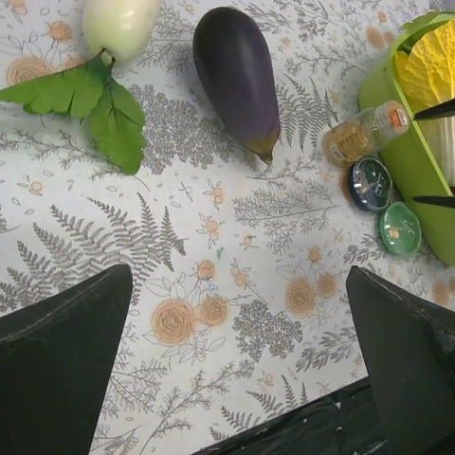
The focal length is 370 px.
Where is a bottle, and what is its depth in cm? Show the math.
Location: (362, 135)
Edges: (327, 157), (404, 109)
Apparent size = √((404 - 327)² + (157 - 109)²) = 91 px
Real size ≈ 10.2 cm
Depth = focal length × real size / apparent size = 370 × 10.2 / 91 = 41.5 cm
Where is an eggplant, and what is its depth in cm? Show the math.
Location: (232, 57)
Edges: (207, 95), (273, 78)
Apparent size = √((273 - 207)² + (95 - 78)²) = 68 px
Real size ≈ 6.7 cm
Depth = focal length × real size / apparent size = 370 × 6.7 / 68 = 36.5 cm
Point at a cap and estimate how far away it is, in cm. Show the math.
Location: (398, 223)
Edges: (400, 202), (400, 255)
Apparent size = 255 - 202 = 53 px
Real size ≈ 7.1 cm
Depth = focal length × real size / apparent size = 370 × 7.1 / 53 = 49.6 cm
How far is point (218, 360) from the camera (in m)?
0.35
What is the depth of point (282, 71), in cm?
45.8
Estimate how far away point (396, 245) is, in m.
0.49
